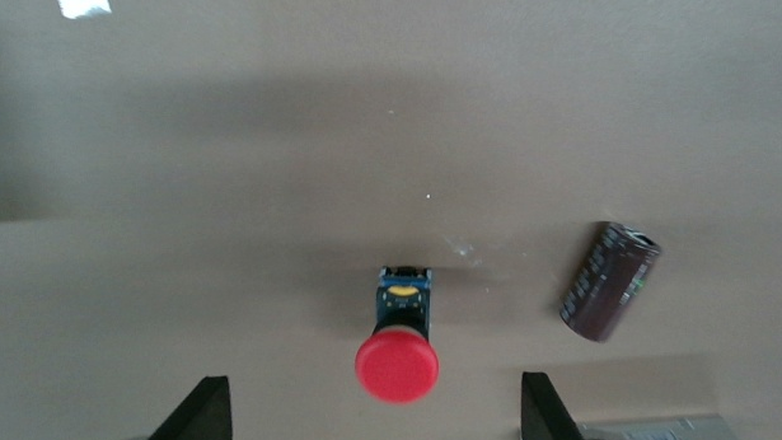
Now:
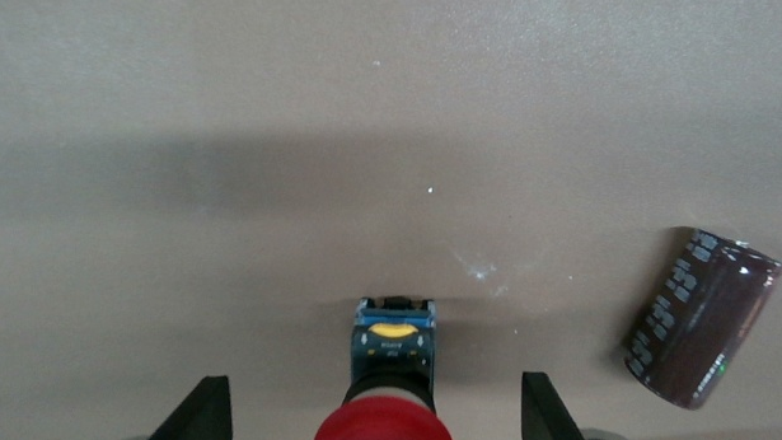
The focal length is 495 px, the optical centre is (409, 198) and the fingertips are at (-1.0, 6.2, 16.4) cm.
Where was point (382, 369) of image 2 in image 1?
[396, 315]
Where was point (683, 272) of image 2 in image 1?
[598, 253]
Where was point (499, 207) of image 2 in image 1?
[475, 208]
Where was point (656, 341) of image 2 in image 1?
[579, 298]
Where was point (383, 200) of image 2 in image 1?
[396, 202]
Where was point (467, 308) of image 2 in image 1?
[453, 274]
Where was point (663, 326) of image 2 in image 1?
[583, 288]
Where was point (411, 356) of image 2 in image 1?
[414, 307]
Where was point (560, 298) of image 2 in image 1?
[517, 268]
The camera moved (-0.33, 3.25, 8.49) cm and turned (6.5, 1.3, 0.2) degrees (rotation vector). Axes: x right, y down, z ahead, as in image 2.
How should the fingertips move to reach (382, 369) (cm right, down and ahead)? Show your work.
In image 1: (396, 315)
Lens distortion: small
Without the rotation = (396, 315) rotated by (-6.5, -1.3, -0.2) degrees = (385, 376)
Parallax in y = 376 - 369 = 7 px, too small to triangulate
Depth by eye ~ 15.6 cm
Right of the camera = (x - centre x) * depth / focal length = (382 - 409) * 15.6 / 495 = -0.9 cm
Down from the camera = (y - centre y) * depth / focal length = (369 - 198) * 15.6 / 495 = 5.4 cm
Offset = (right, down, depth) - fingertips = (-0.9, 5.4, 15.6) - (-1.0, 6.2, 16.4) = (0.1, -0.8, -0.8) cm
Between the fingers? yes
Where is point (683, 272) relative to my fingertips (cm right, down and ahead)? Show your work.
In image 1: (598, 253)
Lens distortion: small
Without the rotation = (598, 253) rotated by (-6.5, -1.3, -0.2) degrees = (589, 309)
Parallax in x = 589 - 683 = -94 px
Pixels from centre = 589 - 409 = 180 px
Depth = (focal length * move right - pixels from centre * move ahead) / parallax = (495 * (-0.33) - 180 * 8.49) / (-94) = (-163.35 - 1528.2) / (-94) = -1691.55 / (-94) = 18.0 cm
Right of the camera = (x - centre x) * depth / focal length = (683 - 409) * 18.0 / 495 = 10.0 cm
Down from the camera = (y - centre y) * depth / focal length = (272 - 198) * 18.0 / 495 = 2.7 cm
Offset = (right, down, depth) - fingertips = (10.0, 2.7, 18.0) - (-1.0, 6.2, 16.4) = (11.0, -3.5, 1.6) cm
Between the fingers? no
